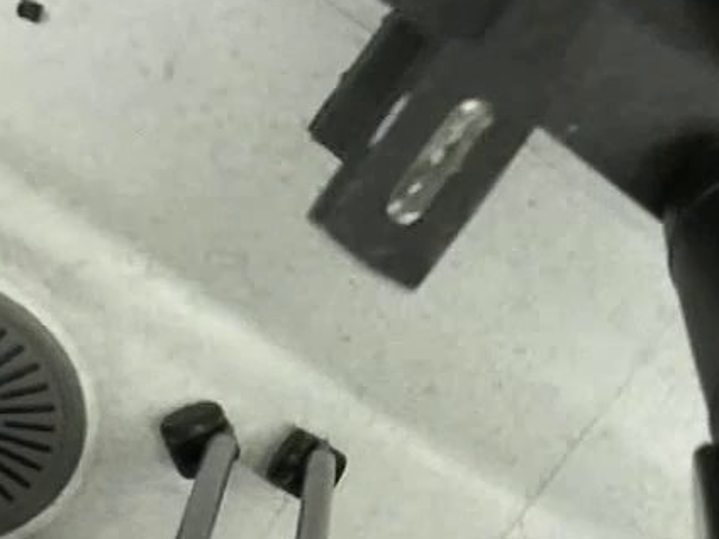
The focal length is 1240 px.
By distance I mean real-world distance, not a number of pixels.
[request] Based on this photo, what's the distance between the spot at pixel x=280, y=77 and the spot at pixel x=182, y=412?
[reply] 280 mm
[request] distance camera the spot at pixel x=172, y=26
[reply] 980 mm
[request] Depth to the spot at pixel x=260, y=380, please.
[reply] 1046 mm
